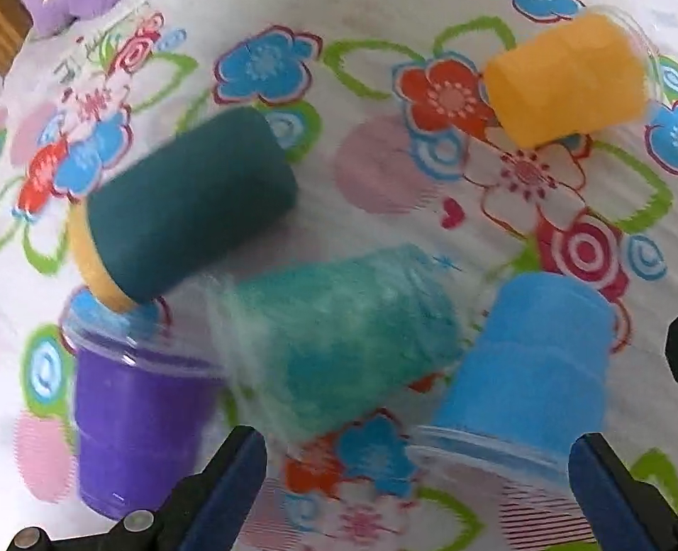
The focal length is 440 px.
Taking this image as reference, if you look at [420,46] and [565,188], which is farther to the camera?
[420,46]

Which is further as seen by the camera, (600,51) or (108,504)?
(600,51)

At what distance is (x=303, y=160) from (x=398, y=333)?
131mm

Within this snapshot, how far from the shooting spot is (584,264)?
19.7cm

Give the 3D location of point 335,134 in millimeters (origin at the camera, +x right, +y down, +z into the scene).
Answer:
(-4, -81, 242)

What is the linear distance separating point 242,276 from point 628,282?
0.662 ft

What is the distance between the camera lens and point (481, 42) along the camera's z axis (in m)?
0.256

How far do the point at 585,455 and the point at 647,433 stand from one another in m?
0.119

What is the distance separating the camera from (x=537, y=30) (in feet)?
0.839

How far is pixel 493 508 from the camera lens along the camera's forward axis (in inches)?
6.59

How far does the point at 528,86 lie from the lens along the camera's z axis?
181mm

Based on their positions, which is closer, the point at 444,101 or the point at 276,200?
the point at 276,200

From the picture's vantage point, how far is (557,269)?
0.199m

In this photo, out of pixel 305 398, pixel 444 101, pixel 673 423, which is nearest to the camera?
pixel 305 398

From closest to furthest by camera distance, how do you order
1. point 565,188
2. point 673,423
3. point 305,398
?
point 305,398 < point 673,423 < point 565,188

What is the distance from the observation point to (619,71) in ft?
0.551

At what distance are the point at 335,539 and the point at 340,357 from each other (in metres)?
0.099

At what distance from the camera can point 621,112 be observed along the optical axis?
0.184m

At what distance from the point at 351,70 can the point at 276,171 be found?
111 mm

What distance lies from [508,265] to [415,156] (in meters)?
0.078

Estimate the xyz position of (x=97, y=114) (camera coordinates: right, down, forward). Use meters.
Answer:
(-0.194, -0.127, 0.288)

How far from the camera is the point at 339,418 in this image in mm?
148

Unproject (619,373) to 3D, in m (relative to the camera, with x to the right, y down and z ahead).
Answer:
(0.136, 0.046, 0.176)
